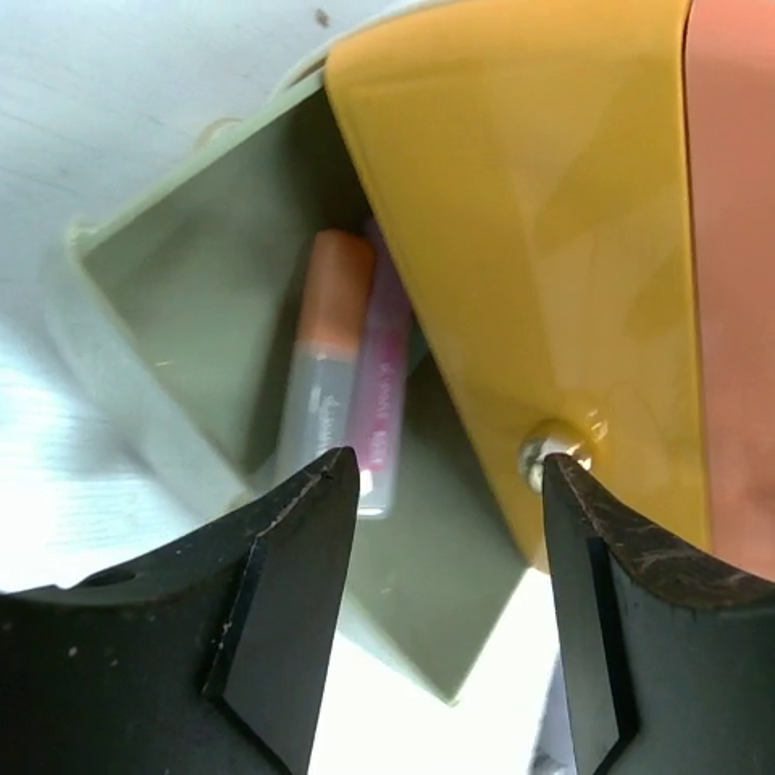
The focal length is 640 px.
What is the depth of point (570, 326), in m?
0.154
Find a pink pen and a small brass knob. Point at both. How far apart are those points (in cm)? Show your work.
Pink pen: pixel (377, 410), depth ≈ 24.0 cm
Small brass knob: pixel (552, 436), depth ≈ 17.9 cm
Gap across the image ≈ 5.9 cm
Depth gap = 24.0 − 17.9 = 6.1 cm
Total distance = √(gap across the image² + depth gap²) = √(5.9² + 6.1²) = 8.5 cm
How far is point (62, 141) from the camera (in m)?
0.185
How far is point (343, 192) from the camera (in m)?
0.221
